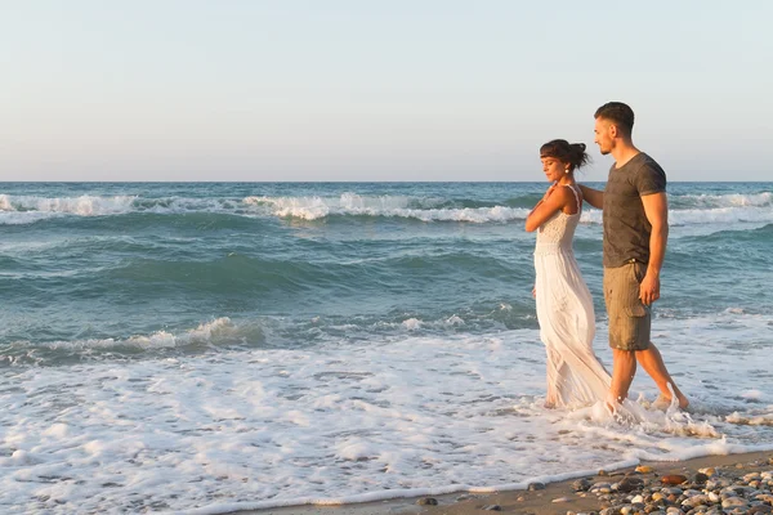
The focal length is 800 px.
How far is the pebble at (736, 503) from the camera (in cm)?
373.2
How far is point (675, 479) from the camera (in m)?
4.145
